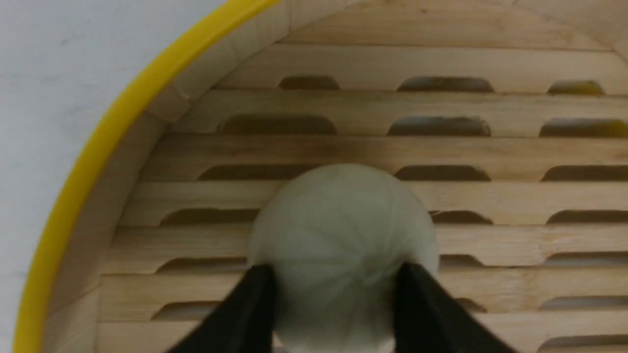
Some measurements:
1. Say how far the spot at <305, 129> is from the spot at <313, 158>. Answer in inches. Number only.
0.4
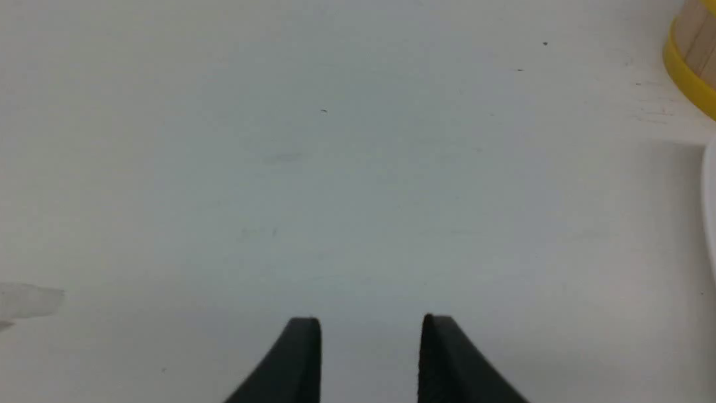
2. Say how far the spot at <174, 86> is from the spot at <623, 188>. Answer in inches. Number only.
10.6
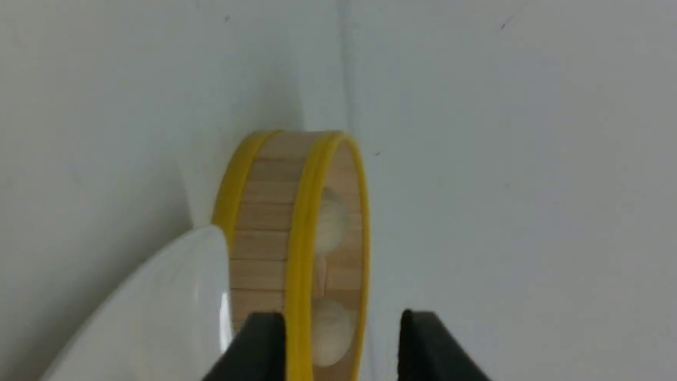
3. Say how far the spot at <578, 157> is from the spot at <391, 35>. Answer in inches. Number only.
10.5
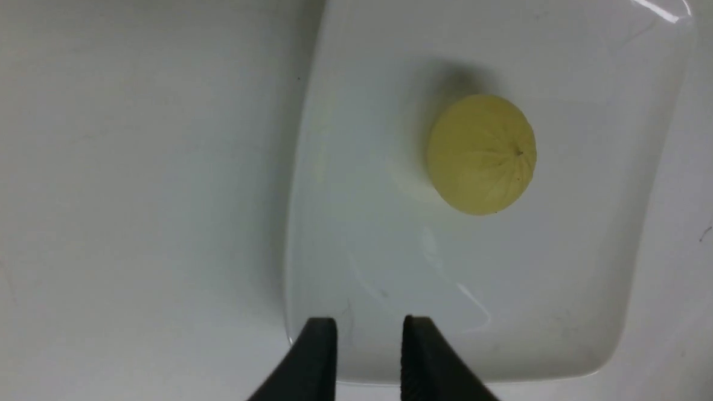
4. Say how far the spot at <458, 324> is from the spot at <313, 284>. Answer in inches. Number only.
3.6
